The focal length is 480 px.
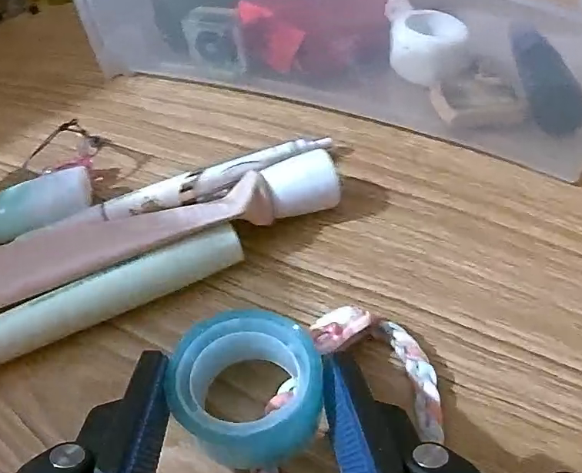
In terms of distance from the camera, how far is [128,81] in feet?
0.807

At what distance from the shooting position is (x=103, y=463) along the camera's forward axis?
6.9cm

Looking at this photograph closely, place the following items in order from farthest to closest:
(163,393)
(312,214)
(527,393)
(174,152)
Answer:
1. (174,152)
2. (312,214)
3. (527,393)
4. (163,393)

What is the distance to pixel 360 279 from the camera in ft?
0.504

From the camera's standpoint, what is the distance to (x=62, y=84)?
0.255 m

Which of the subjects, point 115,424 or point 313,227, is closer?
point 115,424

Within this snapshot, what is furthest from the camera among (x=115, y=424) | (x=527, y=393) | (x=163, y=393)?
(x=527, y=393)

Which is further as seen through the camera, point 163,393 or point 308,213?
point 308,213

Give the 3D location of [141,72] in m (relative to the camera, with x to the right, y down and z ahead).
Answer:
(-0.081, -0.092, 0.243)

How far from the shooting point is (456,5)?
0.465 ft

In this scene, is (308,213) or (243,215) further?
(308,213)

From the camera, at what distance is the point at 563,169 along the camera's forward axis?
17.1 cm

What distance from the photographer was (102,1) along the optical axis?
20.5 cm

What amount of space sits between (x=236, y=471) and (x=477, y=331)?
0.083 m

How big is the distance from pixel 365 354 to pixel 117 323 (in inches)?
3.16

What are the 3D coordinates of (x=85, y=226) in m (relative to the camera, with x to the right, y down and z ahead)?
(-0.073, -0.004, 0.159)

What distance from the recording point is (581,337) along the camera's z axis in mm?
132

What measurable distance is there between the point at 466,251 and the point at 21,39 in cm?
36.0

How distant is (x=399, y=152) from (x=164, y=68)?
0.426ft

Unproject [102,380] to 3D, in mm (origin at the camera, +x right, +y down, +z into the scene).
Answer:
(-58, 45, 134)

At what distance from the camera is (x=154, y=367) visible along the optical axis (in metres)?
0.102

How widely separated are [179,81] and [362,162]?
114 mm

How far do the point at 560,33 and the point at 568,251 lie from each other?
7.7 cm
